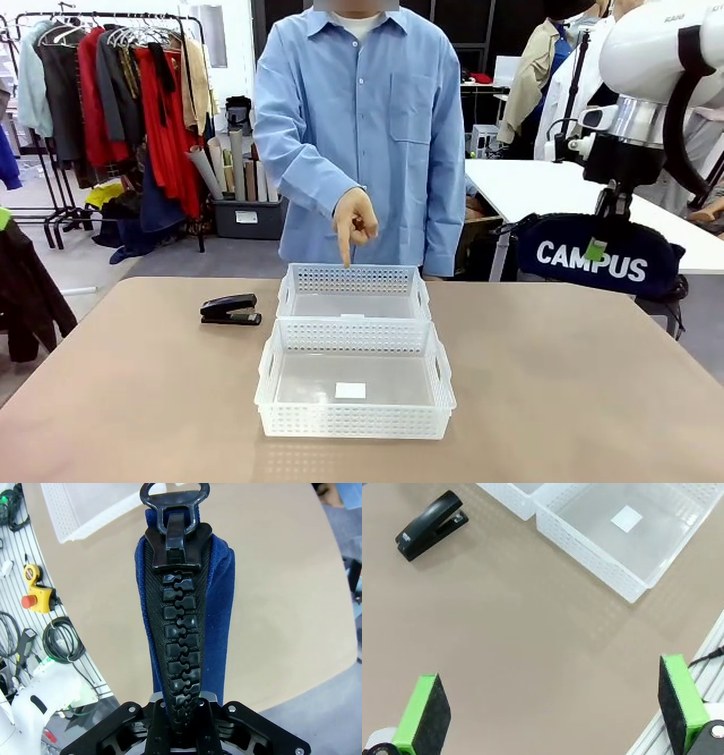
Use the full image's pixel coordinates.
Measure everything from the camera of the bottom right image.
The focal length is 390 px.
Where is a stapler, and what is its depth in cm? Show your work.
Location: (432, 525)
Edges: (401, 552), (461, 502)
Span in the image = √((461 − 401)² + (552 − 502)²) = 78 px
Real span ≈ 11.7 cm
Distance = focal length × real span ÷ span in the image = 390 × 11.7 ÷ 78 = 58.5 cm
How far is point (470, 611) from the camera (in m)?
0.543
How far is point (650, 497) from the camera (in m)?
0.675
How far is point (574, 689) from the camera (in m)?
0.496
